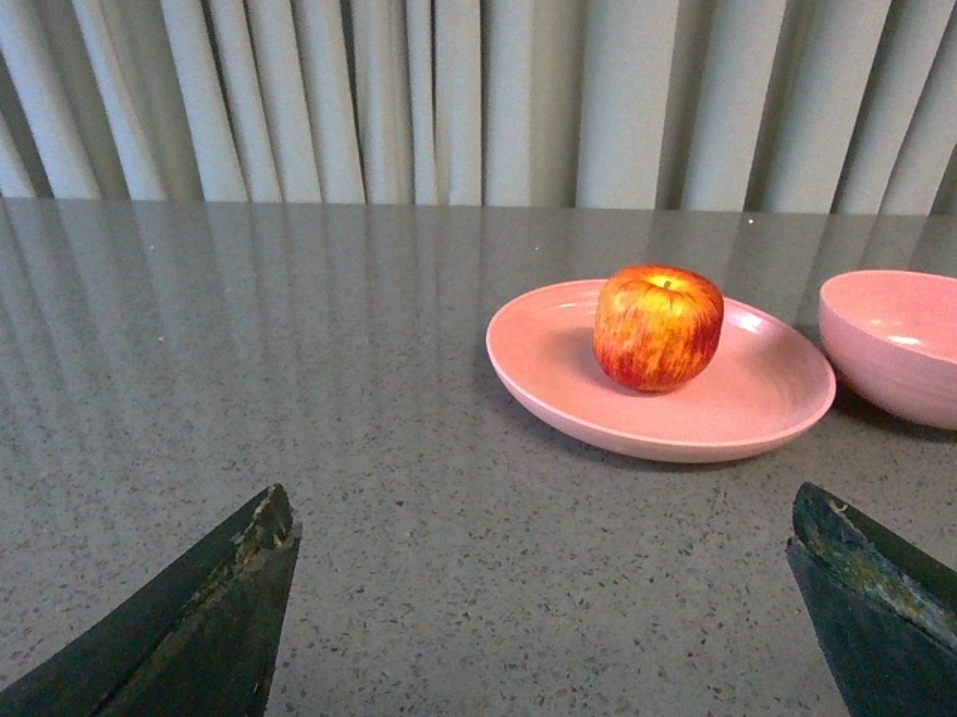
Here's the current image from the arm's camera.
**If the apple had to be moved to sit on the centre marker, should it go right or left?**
Left.

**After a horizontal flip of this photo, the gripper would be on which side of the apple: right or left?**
Right.

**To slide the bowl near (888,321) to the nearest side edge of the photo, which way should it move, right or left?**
Right.

